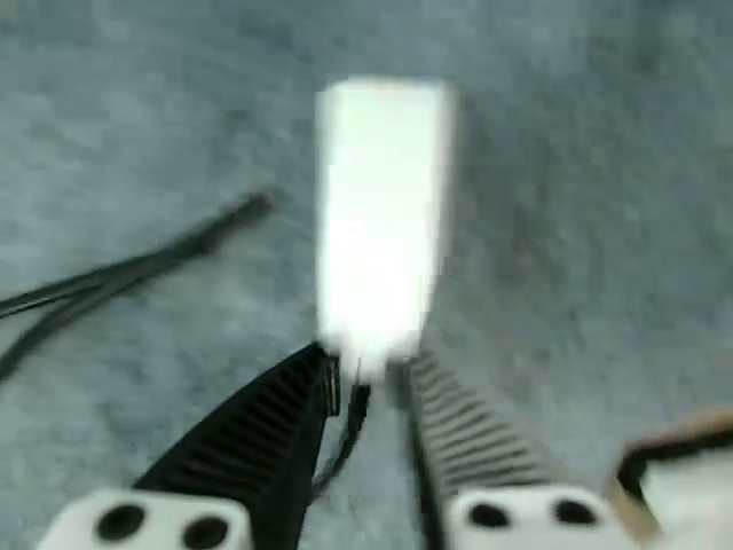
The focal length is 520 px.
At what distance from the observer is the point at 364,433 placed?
0.563 ft

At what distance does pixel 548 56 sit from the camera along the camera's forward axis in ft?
0.41

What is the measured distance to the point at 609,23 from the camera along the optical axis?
0.396ft

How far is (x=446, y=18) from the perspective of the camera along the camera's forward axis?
12.3 centimetres

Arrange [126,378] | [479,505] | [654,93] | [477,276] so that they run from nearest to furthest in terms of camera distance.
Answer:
1. [479,505]
2. [654,93]
3. [477,276]
4. [126,378]

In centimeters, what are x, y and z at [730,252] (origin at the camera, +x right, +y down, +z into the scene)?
(9.8, -0.6, 13.9)

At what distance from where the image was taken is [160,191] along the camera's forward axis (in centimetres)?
14.4

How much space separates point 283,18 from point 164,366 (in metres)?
0.11

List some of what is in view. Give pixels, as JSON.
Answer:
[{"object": "blurred white block", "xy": [384, 218]}]

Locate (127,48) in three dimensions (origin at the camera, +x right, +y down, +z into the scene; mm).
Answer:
(-59, -56, 129)

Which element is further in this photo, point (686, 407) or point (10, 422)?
point (10, 422)

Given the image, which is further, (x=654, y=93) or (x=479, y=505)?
(x=654, y=93)

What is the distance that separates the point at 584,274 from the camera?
0.14 m

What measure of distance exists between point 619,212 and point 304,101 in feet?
0.29

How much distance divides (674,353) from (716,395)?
0.83 inches

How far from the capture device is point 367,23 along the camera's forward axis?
0.407 ft

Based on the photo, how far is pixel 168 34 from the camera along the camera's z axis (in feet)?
0.42

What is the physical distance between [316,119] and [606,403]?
120 millimetres
